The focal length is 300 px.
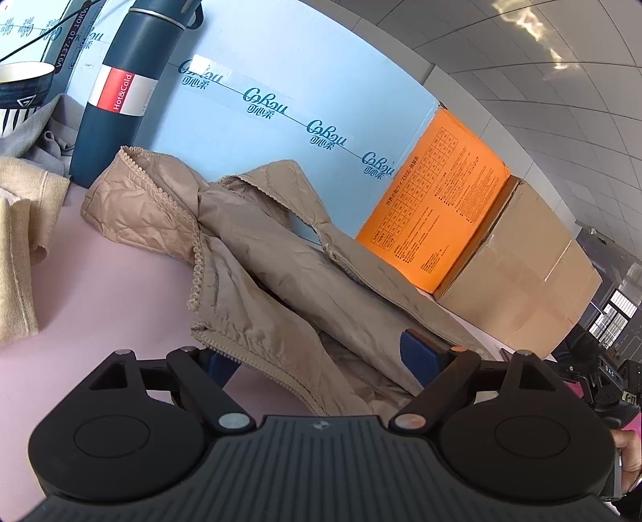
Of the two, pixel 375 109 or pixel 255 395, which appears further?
pixel 375 109

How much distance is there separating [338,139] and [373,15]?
4.176 m

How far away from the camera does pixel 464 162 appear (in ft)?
1.484

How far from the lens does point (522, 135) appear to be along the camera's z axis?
3546 millimetres

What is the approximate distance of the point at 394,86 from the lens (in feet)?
1.138

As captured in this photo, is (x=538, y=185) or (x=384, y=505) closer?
(x=384, y=505)

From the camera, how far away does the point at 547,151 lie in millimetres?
3287

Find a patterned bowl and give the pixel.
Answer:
[20, 92]

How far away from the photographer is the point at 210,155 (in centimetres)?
33.5

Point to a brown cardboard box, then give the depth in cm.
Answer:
[522,273], 50.0 cm

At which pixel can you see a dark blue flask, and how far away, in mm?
[120,92], 193 mm

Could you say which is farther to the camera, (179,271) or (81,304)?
(179,271)

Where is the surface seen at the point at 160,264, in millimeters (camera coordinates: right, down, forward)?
(-125, 1, 210)

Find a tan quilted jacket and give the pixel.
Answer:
(281, 257)

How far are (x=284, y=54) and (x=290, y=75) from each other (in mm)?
28

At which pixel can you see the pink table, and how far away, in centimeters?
(100, 281), 15.9 centimeters

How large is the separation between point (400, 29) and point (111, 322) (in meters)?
4.418

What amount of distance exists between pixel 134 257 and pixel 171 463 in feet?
0.646

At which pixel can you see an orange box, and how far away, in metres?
(441, 209), 0.486 metres

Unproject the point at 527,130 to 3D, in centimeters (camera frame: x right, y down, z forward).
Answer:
(293.4, -188.9, 323.9)

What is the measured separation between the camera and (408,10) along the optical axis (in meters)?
2.442

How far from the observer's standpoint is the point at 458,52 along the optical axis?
2.689 meters

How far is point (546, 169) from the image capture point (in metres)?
3.885
